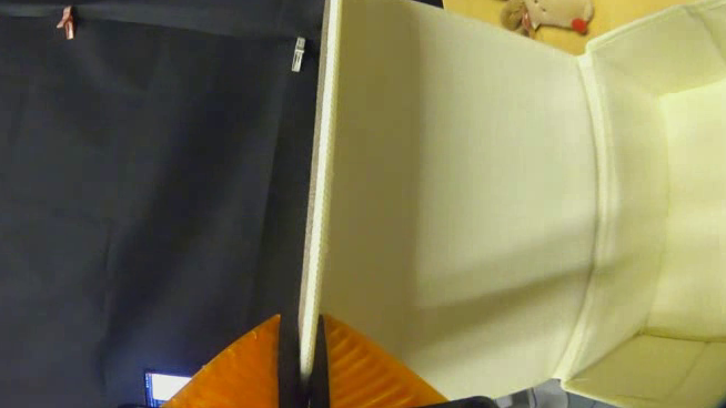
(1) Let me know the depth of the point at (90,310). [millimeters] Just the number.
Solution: 693
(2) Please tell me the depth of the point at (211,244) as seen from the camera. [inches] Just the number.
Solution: 32.1
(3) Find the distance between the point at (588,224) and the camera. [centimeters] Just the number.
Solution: 23.1
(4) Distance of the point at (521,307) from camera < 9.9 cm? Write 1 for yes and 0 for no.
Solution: 0
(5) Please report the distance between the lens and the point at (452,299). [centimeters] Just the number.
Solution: 18.8
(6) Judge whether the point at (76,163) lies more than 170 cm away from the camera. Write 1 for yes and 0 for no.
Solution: 0
